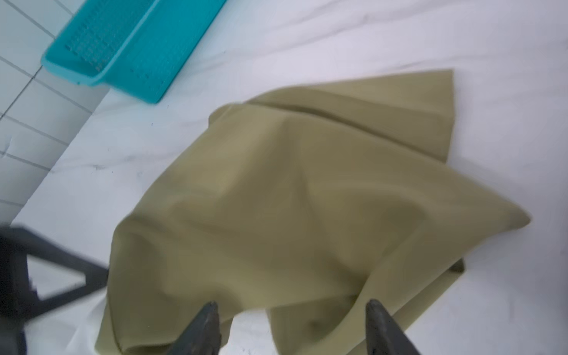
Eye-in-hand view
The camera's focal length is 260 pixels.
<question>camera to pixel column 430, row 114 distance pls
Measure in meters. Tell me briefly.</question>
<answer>The z-distance from the camera to pixel column 430, row 114 is 0.255 meters.</answer>
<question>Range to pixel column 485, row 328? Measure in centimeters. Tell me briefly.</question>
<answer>The camera is separated from pixel column 485, row 328 by 19.9 centimeters.</answer>
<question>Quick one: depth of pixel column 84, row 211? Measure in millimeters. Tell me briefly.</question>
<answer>From the lens, pixel column 84, row 211 is about 441 millimeters away.</answer>
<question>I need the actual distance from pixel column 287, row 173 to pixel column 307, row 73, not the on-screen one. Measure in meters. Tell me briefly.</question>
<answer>The distance from pixel column 287, row 173 to pixel column 307, row 73 is 0.187 meters.</answer>
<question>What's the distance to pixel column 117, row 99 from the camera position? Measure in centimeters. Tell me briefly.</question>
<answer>The distance between the lens and pixel column 117, row 99 is 53.8 centimeters.</answer>
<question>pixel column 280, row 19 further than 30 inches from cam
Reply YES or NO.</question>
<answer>NO.</answer>
